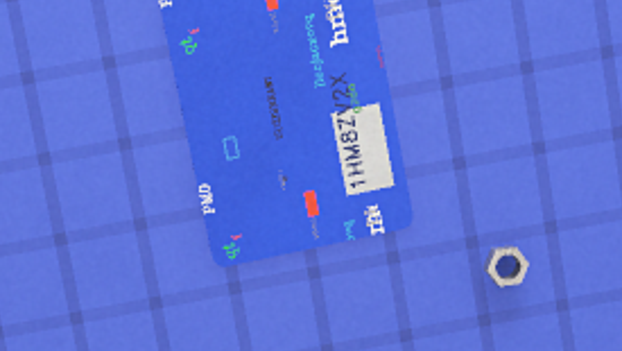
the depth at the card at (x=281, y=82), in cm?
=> 35.9 centimeters
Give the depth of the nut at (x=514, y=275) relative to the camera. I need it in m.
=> 0.368 meters
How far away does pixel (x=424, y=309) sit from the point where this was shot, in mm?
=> 369 millimeters
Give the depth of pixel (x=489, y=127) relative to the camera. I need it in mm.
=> 368 millimeters
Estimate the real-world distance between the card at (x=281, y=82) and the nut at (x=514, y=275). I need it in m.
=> 0.080 meters
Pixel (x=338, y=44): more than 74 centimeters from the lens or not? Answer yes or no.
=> no
